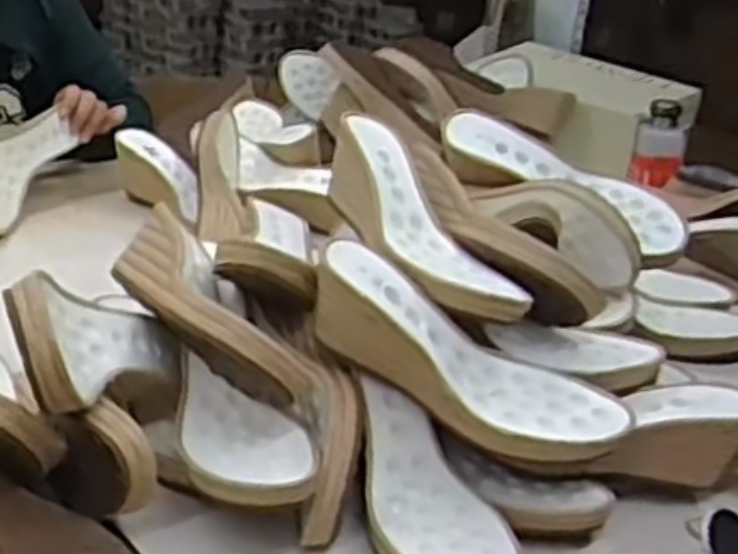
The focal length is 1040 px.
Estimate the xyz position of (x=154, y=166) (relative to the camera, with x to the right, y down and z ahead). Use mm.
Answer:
(-249, -128, 1196)

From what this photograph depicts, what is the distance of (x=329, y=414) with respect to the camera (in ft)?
2.199

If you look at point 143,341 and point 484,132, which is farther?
point 484,132

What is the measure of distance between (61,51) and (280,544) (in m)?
0.948

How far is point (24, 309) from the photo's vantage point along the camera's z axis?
1.789ft

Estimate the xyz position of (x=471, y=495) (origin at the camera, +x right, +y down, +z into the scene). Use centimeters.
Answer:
(6.6, 14.3, 67.9)

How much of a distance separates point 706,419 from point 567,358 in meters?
0.103

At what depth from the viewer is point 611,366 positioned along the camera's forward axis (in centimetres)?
74.6

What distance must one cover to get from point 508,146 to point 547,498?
1.145 ft

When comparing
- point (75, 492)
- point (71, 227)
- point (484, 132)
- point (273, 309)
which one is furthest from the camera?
point (71, 227)

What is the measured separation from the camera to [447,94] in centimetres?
134.7

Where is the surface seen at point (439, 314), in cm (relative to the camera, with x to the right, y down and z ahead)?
(4.7, 2.5, 70.7)

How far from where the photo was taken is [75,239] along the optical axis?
45.41 inches

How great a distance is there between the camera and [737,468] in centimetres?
76.3

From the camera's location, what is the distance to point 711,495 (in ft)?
2.514

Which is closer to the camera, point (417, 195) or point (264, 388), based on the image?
point (264, 388)

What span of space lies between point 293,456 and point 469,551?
124mm

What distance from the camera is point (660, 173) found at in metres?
1.374

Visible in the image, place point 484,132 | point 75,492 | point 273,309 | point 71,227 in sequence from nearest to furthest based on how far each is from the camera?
point 75,492 → point 273,309 → point 484,132 → point 71,227

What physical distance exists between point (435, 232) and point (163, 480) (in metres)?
0.267

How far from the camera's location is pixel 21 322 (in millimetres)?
544

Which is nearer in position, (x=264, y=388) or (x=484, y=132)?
(x=264, y=388)

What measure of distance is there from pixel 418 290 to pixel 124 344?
203 millimetres
